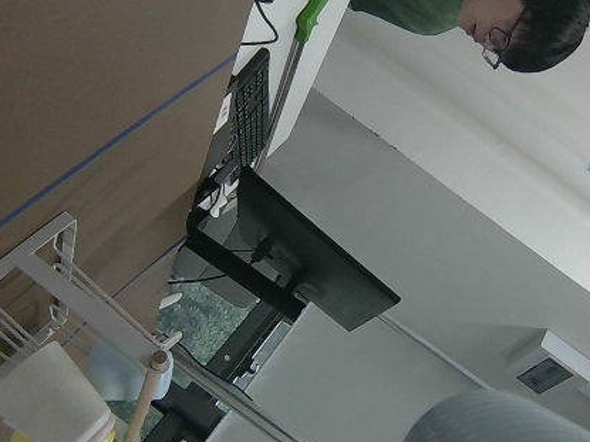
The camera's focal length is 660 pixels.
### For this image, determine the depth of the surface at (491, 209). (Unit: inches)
About 93.2 inches from the camera.

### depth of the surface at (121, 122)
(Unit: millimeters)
It's roughly 647 millimeters from the lens.

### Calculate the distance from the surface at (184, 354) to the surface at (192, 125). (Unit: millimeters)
~677 millimeters

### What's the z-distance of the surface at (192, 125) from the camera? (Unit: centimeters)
Approximately 81.1 centimeters.

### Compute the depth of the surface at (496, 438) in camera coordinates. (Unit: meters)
Its depth is about 0.180 meters.

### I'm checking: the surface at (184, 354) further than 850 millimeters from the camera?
Yep.

